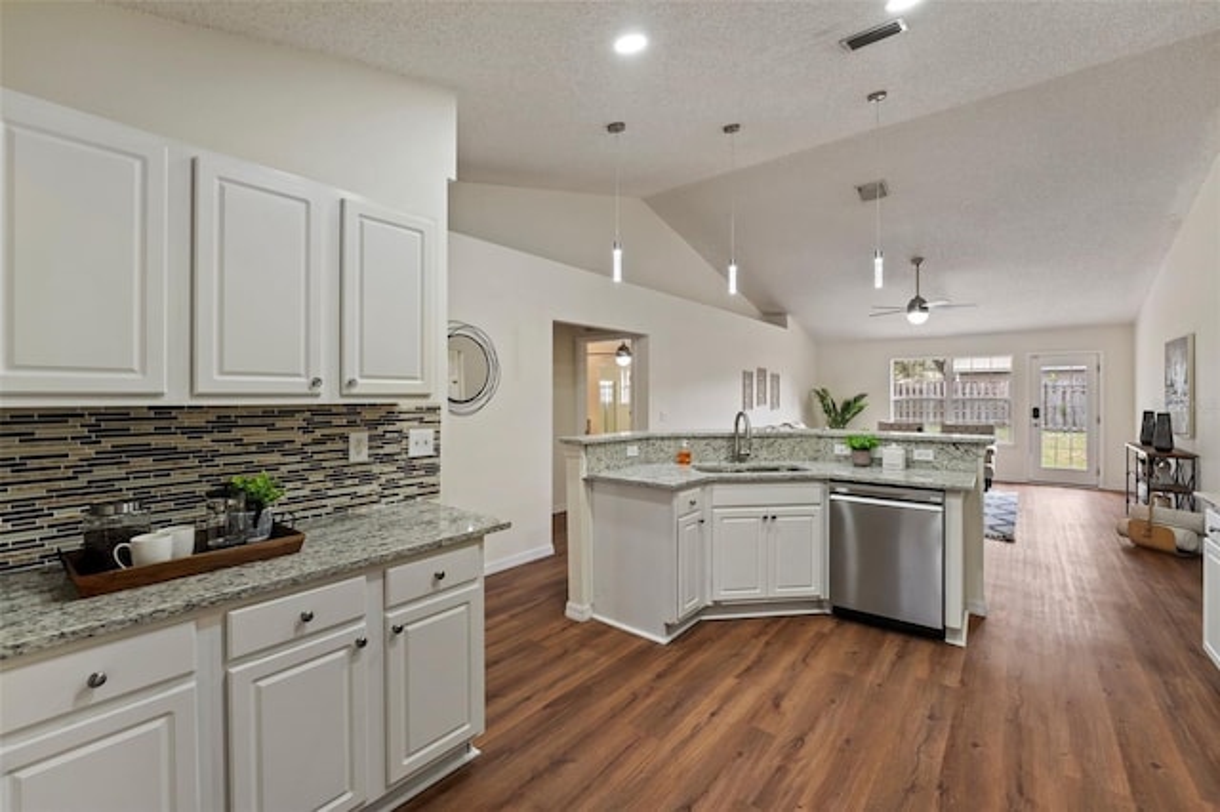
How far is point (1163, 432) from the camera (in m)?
5.41
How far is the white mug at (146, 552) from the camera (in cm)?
149.9
